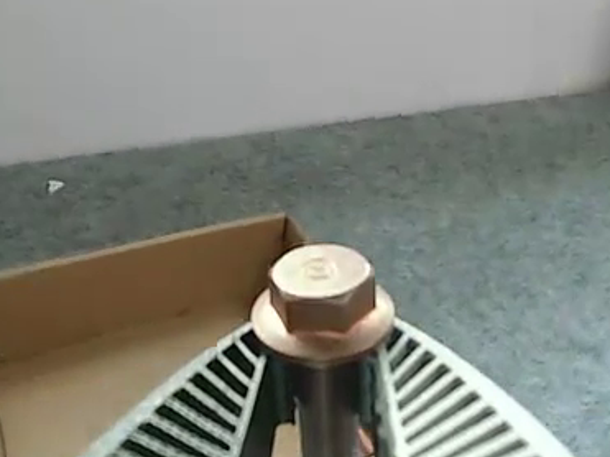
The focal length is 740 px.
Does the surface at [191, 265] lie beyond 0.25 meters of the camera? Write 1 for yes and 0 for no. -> 1
